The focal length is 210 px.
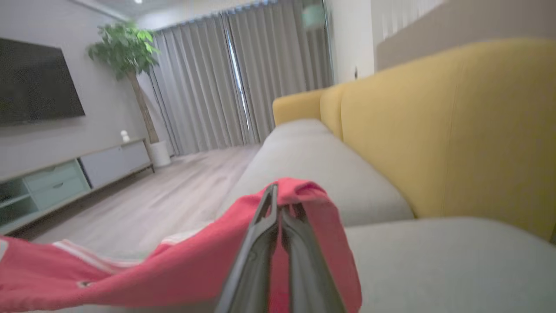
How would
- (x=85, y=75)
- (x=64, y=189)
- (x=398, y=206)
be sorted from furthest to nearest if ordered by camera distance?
1. (x=85, y=75)
2. (x=64, y=189)
3. (x=398, y=206)

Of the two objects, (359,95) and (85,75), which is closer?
(359,95)

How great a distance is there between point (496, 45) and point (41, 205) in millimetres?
2616

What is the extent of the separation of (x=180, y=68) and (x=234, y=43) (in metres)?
0.971

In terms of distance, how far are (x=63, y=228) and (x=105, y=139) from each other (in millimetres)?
1331

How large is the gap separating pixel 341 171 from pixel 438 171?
294mm

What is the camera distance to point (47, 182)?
1.644 metres

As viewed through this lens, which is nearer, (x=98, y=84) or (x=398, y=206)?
(x=398, y=206)

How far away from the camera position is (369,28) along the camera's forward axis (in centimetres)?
151.3

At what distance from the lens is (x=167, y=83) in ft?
11.582

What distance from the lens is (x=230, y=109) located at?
11.759 ft

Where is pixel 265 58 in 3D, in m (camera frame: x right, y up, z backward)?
(-0.192, 1.781, -3.293)

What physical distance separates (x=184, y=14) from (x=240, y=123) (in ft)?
5.884

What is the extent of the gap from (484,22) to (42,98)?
10.147 feet

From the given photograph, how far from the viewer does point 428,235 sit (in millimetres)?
360

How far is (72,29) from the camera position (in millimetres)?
2290

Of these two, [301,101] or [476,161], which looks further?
[301,101]

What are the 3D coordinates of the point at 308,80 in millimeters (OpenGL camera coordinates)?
(477, 1469, -3338)

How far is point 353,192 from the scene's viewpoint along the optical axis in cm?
59.6

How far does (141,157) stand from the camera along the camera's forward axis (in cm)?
267.0

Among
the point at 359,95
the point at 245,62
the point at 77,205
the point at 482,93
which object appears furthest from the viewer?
the point at 245,62

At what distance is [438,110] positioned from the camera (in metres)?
0.458

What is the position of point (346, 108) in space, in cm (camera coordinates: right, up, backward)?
(41.6, 39.8, -130.2)
